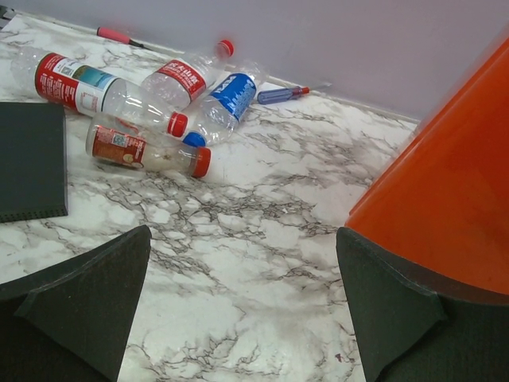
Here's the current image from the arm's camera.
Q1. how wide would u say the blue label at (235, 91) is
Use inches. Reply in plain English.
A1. The blue label at (235, 91): about 2.1 inches.

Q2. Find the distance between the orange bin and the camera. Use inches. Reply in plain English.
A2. 13.5 inches from the camera.

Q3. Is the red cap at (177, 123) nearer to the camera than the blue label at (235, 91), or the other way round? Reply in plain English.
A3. The red cap, I think.

